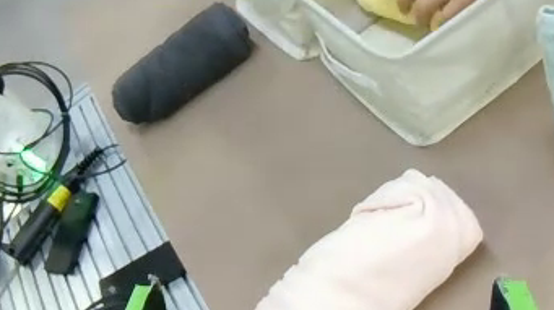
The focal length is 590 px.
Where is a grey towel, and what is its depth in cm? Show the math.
Position in the image: (210, 44)
Edges: (118, 114), (243, 21)
Apparent size = √((243 − 118)² + (114 − 21)²) = 156 px
Actual size ≈ 21.2 cm
Distance = focal length × actual size / apparent size = 590 × 21.2 / 156 = 80.2 cm
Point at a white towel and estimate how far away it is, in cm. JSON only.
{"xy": [405, 239], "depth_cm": 48.2}
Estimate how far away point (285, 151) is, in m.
0.69
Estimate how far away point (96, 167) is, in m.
1.00
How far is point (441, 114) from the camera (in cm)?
60.5
